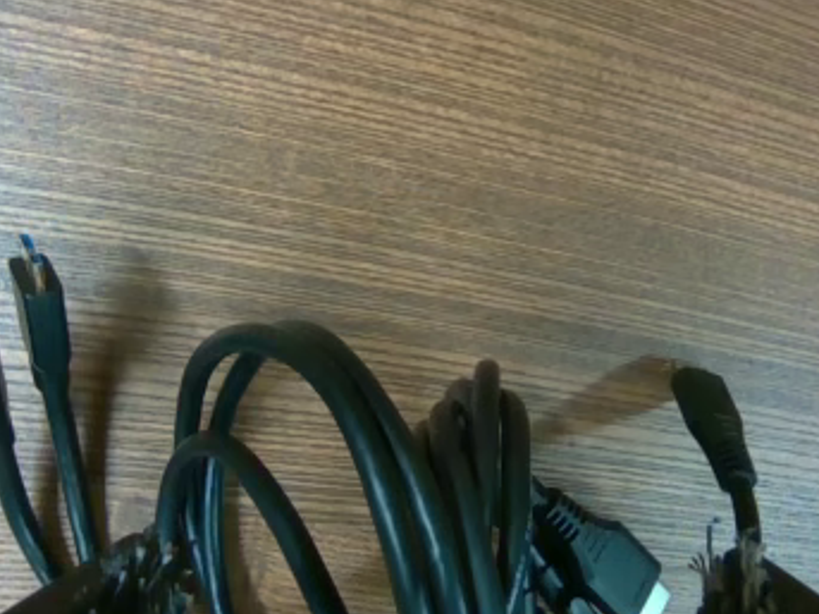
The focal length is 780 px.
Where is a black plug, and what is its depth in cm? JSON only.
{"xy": [600, 557], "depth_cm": 21.0}
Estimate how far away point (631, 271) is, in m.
0.226
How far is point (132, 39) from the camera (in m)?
0.192
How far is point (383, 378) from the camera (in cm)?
20.8
